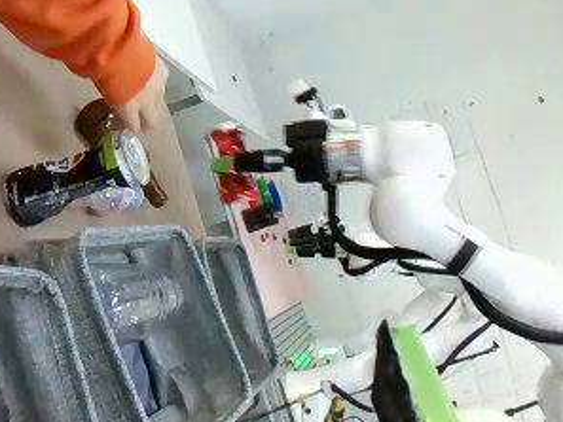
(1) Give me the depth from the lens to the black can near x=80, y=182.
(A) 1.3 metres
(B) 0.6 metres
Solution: B
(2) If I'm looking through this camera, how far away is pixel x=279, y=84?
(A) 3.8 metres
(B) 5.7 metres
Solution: A
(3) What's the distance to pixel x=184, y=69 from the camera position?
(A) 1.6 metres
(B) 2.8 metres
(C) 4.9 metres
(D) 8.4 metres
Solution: A
